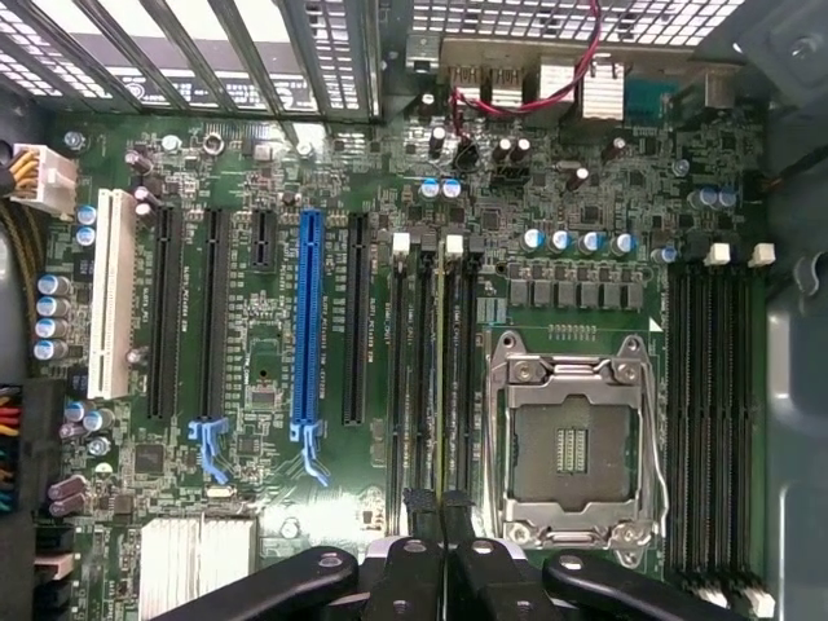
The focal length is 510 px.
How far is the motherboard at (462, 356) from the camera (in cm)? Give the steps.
Actual size ≈ 31.8 cm
Edges: (42, 369), (762, 347)
Size in the image = √((762 − 42)² + (369 − 347)²) = 720 px
Distance = focal length × actual size ÷ size in the image = 510 × 31.8 ÷ 720 = 22.5 cm
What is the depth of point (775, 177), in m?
0.22
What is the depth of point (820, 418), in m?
0.20
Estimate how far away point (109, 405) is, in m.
0.22
